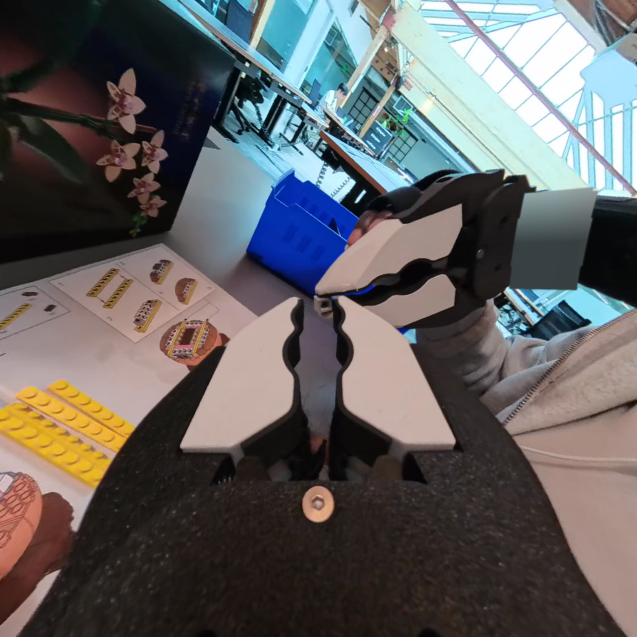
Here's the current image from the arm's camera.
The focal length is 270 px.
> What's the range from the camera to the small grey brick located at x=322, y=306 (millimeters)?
149mm
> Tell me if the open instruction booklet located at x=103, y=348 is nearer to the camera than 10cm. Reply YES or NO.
NO
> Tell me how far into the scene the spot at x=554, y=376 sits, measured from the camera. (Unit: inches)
9.7in
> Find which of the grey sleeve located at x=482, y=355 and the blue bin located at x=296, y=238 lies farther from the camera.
the blue bin
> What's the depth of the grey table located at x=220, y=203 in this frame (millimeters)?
459mm
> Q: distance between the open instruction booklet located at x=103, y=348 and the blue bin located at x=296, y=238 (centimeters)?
24.8cm
